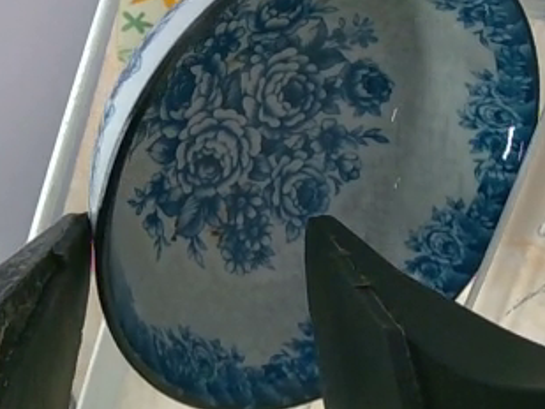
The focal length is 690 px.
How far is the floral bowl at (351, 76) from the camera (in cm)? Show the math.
Actual span ~ 11.6 cm
Edges: (102, 304), (517, 2)
Span in pixels = sqrt((517 - 102)**2 + (304 - 2)**2) = 513 px
Distance from the camera = focal length * actual span / span in pixels = 690 * 11.6 / 513 = 15.6 cm
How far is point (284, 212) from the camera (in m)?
0.179
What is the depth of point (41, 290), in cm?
10.8
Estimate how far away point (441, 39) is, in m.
0.168
